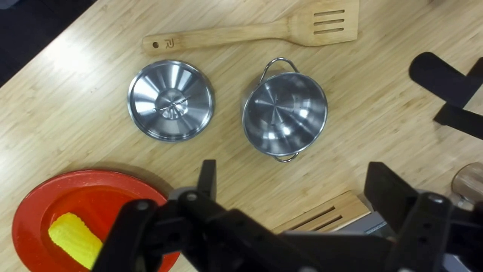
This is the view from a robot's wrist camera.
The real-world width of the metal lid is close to 4.7 in.
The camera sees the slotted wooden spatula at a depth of 14.3 in.
